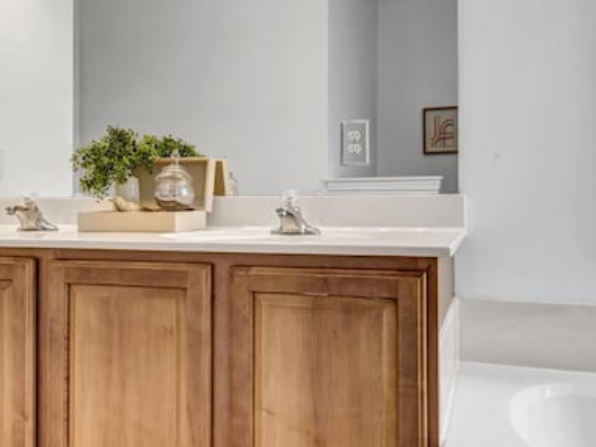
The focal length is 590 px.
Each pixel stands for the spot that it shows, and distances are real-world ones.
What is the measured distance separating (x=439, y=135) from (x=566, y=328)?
63 centimetres

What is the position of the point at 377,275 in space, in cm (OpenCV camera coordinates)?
(15, 10, 112)

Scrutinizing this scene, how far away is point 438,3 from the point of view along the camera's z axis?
1648mm

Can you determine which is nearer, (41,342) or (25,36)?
(41,342)

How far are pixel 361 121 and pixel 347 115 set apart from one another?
4 centimetres

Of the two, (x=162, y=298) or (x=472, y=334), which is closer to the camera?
(x=162, y=298)

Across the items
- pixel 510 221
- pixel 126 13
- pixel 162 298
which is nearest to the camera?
pixel 162 298

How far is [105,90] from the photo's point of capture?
1.99m

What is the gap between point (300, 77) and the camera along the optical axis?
174 cm

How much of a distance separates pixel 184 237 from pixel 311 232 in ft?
1.06

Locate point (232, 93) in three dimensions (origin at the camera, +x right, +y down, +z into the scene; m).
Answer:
(-0.20, -0.40, 1.82)

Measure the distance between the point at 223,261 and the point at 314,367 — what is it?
0.96ft

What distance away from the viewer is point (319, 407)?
1.16 m

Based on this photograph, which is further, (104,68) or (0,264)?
(104,68)

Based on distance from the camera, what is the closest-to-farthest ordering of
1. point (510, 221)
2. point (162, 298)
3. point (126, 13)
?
1. point (162, 298)
2. point (510, 221)
3. point (126, 13)

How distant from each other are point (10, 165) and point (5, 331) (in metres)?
0.94

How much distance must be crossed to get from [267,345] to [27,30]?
1.61m

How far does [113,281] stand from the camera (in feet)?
4.38

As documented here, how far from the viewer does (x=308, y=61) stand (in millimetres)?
1732

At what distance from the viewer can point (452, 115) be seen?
1.64 meters

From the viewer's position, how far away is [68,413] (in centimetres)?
137

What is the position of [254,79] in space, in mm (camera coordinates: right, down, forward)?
(-127, -433, 1794)

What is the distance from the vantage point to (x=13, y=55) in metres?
2.19
